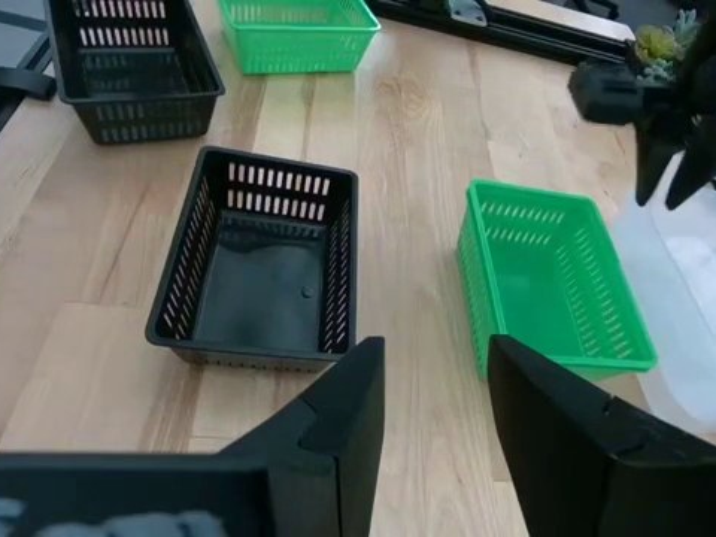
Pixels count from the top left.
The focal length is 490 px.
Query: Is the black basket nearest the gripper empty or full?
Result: It is empty.
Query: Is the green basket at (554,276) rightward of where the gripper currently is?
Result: yes
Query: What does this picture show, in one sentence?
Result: It shows a gripper's view of black and green plastic baskets laid out on a wooden table, with a second gripper at the upper right.
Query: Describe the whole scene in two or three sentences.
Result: Several black and green plastic baskets with slotted sides sit on a light wooden tabletop. Dark gripper fingers reach in from the bottom edge, and another dark gripper is visible at the upper right above a translucent white container. A succulent-like plant sits in the top right corner.
